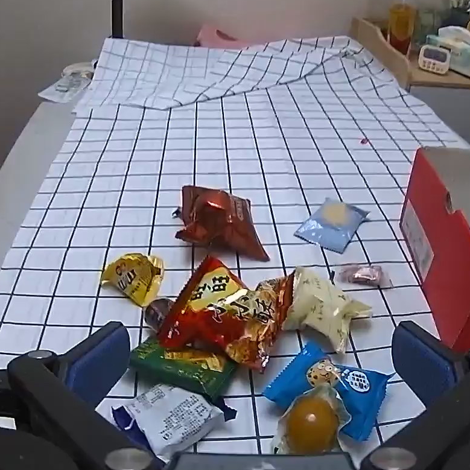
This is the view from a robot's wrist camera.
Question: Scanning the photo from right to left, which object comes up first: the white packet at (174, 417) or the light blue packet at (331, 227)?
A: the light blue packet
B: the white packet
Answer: A: the light blue packet

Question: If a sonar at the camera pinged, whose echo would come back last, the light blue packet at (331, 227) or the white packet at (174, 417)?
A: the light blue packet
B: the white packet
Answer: A: the light blue packet

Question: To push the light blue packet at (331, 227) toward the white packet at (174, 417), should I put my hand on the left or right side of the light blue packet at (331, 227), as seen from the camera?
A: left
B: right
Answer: B: right

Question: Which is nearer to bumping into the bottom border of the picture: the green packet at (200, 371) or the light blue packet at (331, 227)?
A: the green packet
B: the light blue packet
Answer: A: the green packet

